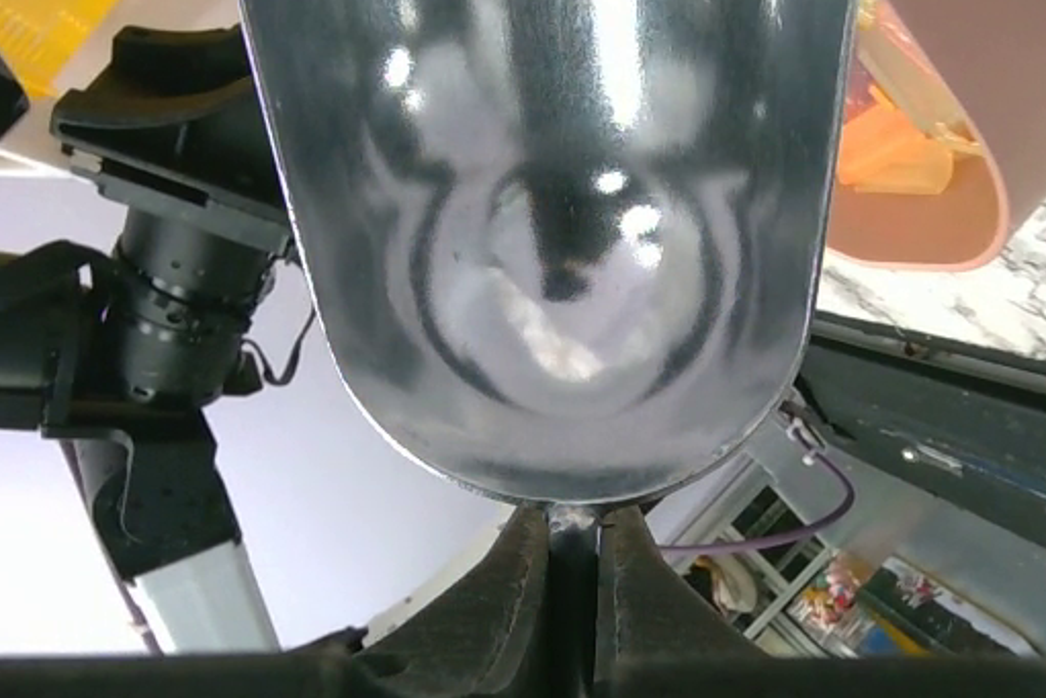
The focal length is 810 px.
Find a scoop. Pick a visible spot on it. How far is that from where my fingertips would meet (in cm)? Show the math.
Where the fingertips would meet: at (586, 501), depth ≈ 14.9 cm
Scoop: at (553, 113), depth ≈ 8.3 cm
Ahead = object depth − fingertip depth = 8.3 − 14.9 = -6.6 cm
Right of the fingertips ≈ -0.1 cm
Down from the fingertips ≈ -4.9 cm
Straight-line distance = √(ahead² + right² + down²) = √((-6.6)² + (-0.1)² + (-4.9)²) = 8.2 cm
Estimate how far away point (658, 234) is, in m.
0.092
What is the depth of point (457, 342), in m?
0.098
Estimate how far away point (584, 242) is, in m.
0.092
